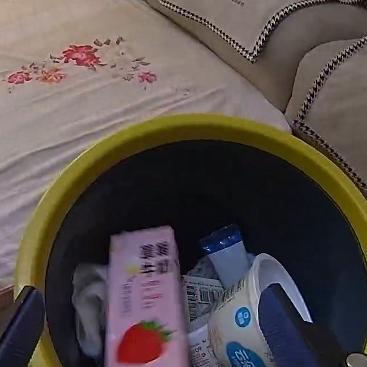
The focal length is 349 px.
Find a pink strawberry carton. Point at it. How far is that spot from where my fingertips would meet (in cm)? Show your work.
Where the fingertips would meet: at (146, 295), depth: about 13.1 cm
Pink strawberry carton: at (148, 313), depth: about 22.1 cm
Ahead = object depth - fingertip depth = 22.1 - 13.1 = 9.0 cm
Right of the fingertips: about 0.1 cm
Down from the fingertips: about 3.6 cm
Straight-line distance = sqrt(ahead^2 + right^2 + down^2) = sqrt(9.0^2 + 0.1^2 + 3.6^2) = 9.7 cm
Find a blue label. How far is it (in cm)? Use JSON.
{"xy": [244, 330], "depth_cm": 19.6}
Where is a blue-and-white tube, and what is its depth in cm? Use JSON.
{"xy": [227, 257], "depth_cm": 32.2}
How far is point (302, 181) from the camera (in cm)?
23.9
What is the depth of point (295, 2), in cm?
74.7
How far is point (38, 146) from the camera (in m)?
0.834
